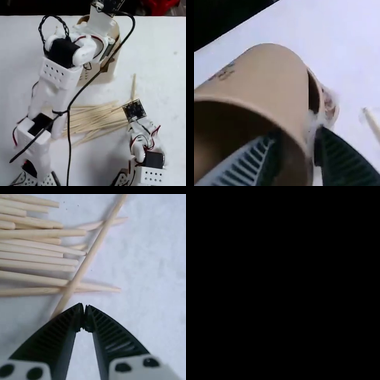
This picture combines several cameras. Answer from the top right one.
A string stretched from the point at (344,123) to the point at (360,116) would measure 2.3 centimeters.
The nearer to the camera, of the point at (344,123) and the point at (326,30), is the point at (344,123).
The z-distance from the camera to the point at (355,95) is 36.1 centimeters.
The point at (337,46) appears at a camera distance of 39.5 centimeters.
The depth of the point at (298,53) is 40.1 centimeters.
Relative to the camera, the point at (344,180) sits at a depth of 9.6 centimeters.
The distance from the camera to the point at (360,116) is 34.9 centimeters.
